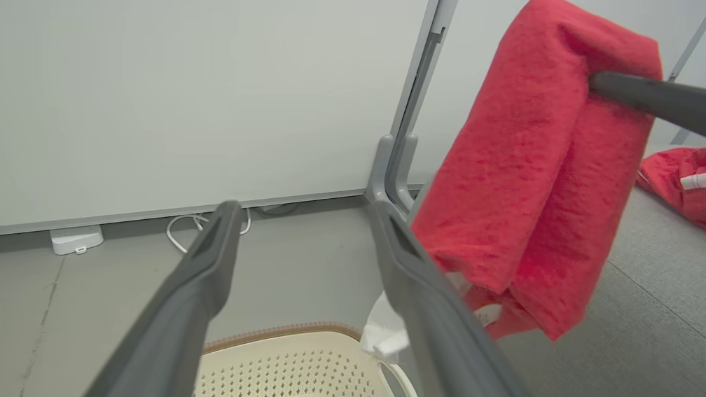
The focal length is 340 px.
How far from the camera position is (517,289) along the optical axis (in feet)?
0.586

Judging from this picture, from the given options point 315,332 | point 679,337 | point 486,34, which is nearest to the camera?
point 679,337

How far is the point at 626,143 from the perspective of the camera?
6.64 inches

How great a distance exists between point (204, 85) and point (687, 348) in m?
0.733

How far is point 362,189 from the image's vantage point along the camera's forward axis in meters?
0.945

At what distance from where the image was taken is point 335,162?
2.782 ft

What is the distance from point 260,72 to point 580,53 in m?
0.568

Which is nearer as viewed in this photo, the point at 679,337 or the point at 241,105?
the point at 679,337

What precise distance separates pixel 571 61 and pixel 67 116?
0.683 m

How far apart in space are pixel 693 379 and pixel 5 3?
3.015 ft

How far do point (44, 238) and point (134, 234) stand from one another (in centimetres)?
18.0

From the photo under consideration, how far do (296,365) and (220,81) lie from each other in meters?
0.499

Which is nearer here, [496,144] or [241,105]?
[496,144]

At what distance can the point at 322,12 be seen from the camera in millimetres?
626

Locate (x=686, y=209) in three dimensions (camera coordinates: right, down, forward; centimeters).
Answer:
(42.2, 1.3, 45.9)

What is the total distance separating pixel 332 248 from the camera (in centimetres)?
83.9

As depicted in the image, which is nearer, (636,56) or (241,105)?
(636,56)

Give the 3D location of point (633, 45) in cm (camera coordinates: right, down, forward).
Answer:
(13.2, -7.2, 16.7)

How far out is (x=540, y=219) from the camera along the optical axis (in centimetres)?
17.9

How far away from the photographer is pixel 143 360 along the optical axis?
0.058 metres

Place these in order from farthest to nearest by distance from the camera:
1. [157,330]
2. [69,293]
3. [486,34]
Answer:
[486,34] > [69,293] > [157,330]

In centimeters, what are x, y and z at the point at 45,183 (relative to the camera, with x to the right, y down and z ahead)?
(-55.8, -2.6, 55.5)

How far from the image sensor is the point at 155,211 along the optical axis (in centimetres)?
69.0
